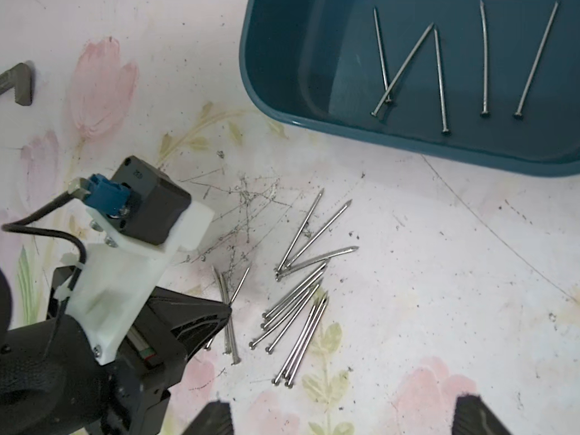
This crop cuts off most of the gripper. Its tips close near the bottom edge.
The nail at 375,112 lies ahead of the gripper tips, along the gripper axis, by 21.2 cm.
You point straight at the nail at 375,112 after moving 2.4 cm right and 2.2 cm up.
